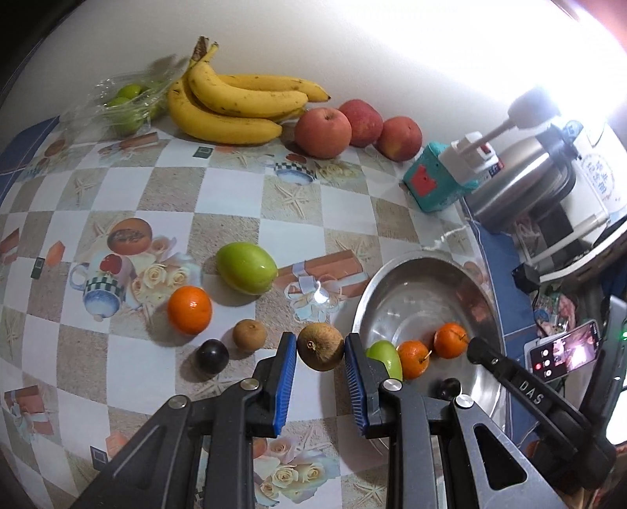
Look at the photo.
From the camera, how far is the small brown fruit at <250, 334> (cm)? Roughly is fine.
17 cm
Give me the depth of the spot at pixel <268, 92>. In cm, please. Roughly is fine.
22 cm
Give me the range from the camera to the big green fruit at <246, 267>. In cm, please. Roughly is fine.
17 cm
I'd like the distance from the camera to the brown round fruit at <320, 347>. In cm, please. Roughly is fine.
11 cm
is the spot at pixel <416, 349> further away than 8.9 cm from cam
Yes or no?
Yes
What's the z-distance of the checked tablecloth at <235, 196> from the camera (cm)? Roughly is fine.
23 cm
Which is nearer to the camera, would you say: the spot at pixel <203, 101> or the spot at pixel <258, 344>?
The spot at pixel <258, 344>
camera to the spot at pixel <345, 109> longer than camera to the spot at pixel <241, 326>? Yes or no?
Yes
